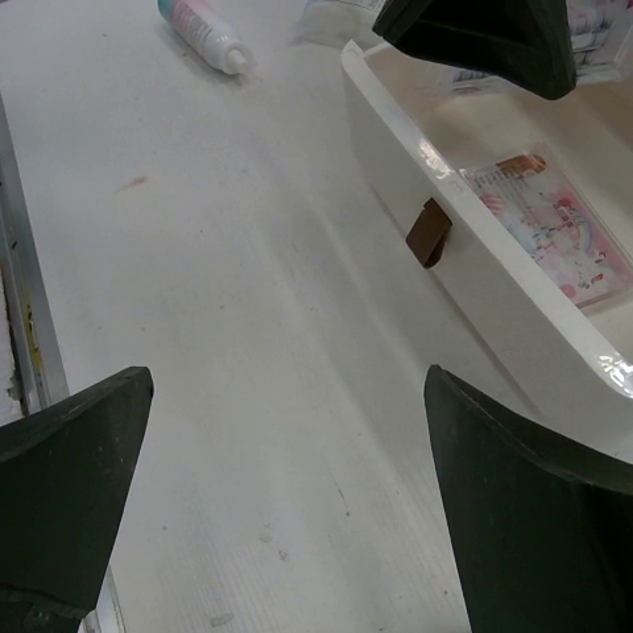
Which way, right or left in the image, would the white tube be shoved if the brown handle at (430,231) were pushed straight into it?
left
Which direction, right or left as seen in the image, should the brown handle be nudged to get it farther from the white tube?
right
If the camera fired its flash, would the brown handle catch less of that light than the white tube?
no
